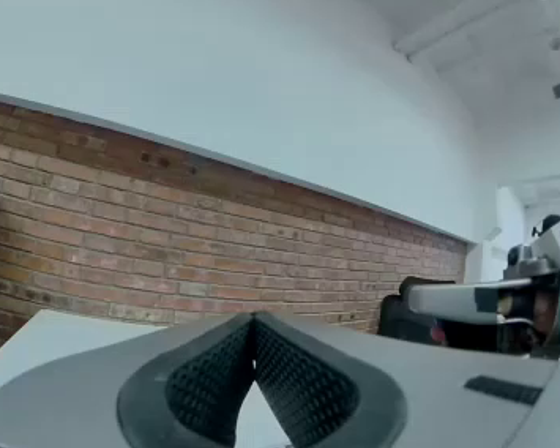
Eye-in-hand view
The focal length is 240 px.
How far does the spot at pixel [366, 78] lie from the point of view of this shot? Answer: 130 cm.
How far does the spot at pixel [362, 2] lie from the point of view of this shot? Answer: 138 cm.
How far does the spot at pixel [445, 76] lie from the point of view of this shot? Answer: 209 cm.
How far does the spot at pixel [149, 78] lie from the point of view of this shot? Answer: 65 cm.
